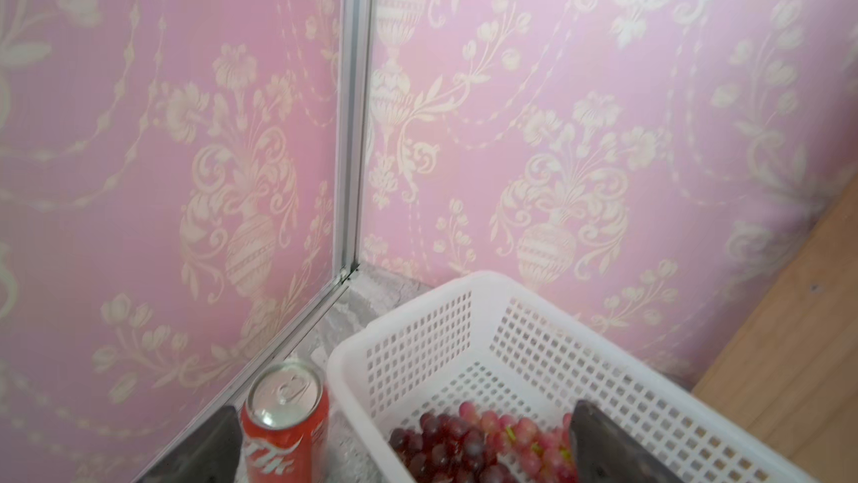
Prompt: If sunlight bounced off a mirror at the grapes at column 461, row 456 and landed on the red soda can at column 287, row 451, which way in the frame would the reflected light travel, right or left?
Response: left

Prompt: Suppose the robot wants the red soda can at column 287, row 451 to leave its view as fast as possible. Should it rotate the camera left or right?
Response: right

